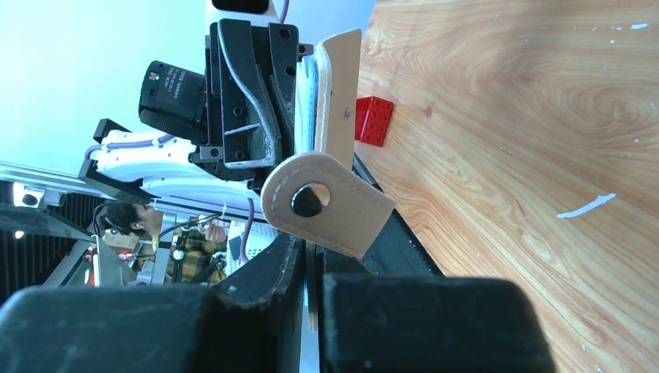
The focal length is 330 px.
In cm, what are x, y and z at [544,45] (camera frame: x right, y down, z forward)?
(16.2, -10.3, 24.4)

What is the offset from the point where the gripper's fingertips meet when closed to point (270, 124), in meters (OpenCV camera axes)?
(-0.025, -0.052, 0.038)

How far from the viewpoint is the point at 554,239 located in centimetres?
20.7

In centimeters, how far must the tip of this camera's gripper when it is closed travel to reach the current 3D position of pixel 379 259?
27.4

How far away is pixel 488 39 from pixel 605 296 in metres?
0.233

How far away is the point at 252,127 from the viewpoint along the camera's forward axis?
8.30 inches

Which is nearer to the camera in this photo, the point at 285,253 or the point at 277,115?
the point at 285,253

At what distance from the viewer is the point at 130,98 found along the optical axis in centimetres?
68.8

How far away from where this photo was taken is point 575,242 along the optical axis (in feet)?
0.637

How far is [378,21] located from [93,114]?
0.607 meters

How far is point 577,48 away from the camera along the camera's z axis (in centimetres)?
22.0

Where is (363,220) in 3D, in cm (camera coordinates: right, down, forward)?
(1.0, 1.0, 9.0)

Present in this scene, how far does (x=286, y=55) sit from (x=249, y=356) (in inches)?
8.17

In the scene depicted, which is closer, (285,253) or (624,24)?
(285,253)

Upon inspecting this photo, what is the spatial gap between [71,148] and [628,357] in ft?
2.989

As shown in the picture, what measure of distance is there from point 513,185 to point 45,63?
823 millimetres

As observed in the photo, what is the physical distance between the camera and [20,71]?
64.1cm

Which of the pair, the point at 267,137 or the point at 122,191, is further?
the point at 122,191

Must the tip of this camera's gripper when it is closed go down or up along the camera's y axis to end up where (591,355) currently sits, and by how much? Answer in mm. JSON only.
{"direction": "down", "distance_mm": 72}

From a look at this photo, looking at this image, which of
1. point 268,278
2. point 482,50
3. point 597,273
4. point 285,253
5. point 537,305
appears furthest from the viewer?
point 482,50

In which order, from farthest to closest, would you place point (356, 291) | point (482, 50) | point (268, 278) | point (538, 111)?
point (482, 50)
point (538, 111)
point (268, 278)
point (356, 291)

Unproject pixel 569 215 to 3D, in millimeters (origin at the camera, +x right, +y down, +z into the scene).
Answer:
(148, 19, 201)

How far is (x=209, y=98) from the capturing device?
240 mm

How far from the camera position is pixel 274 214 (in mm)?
80

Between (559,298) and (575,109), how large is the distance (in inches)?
4.68

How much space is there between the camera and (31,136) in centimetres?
69.7

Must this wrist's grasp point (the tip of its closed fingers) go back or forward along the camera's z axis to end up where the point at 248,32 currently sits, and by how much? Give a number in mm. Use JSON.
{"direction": "forward", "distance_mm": 73}
